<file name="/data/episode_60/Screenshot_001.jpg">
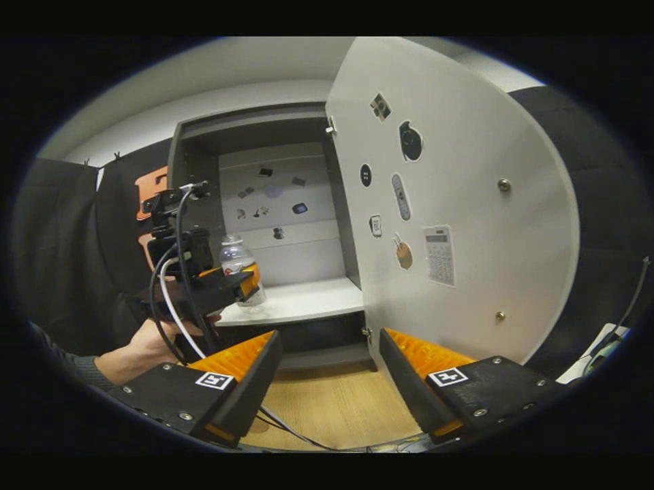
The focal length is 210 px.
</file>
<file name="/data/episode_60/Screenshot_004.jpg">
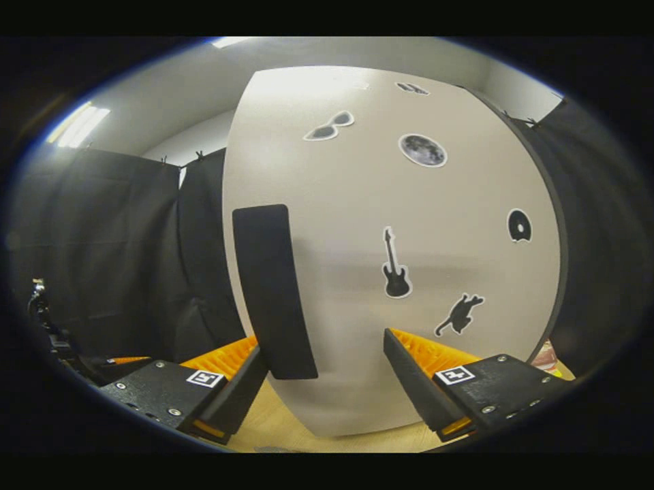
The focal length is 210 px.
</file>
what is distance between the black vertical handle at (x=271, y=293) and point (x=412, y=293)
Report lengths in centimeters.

about 10.8 centimetres

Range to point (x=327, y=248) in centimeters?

about 15.8 centimetres

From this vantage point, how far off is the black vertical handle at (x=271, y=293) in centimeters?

about 11.5 centimetres

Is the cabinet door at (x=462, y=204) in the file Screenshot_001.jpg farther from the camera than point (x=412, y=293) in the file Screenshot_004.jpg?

no

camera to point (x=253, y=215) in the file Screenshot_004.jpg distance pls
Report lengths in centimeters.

about 11.4 centimetres

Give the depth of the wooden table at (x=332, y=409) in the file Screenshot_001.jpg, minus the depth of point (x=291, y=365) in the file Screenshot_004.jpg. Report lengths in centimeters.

26.2 centimetres

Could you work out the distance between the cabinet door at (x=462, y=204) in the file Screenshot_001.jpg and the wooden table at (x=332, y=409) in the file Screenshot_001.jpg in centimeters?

about 60.5 centimetres

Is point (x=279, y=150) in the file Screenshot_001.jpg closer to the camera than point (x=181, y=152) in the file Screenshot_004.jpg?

yes

